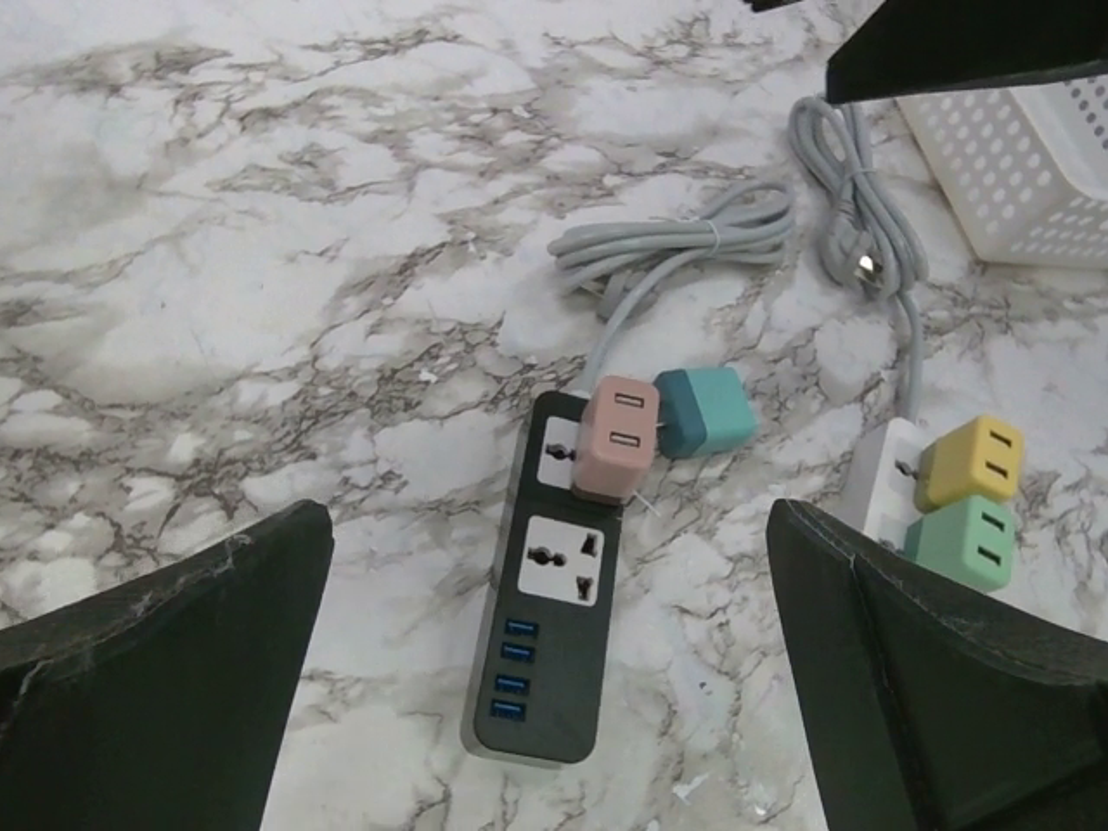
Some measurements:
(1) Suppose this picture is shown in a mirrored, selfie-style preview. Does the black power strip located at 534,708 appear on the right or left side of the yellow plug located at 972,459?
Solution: Right.
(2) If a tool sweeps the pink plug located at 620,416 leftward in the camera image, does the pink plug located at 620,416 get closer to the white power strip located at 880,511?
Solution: No.
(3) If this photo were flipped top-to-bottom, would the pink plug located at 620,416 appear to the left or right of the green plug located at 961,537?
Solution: Left.
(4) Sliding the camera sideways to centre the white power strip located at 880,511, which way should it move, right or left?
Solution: Right.
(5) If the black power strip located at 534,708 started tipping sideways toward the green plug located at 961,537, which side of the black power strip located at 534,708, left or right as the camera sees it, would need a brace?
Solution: Right.
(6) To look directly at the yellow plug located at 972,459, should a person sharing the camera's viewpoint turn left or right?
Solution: Right.
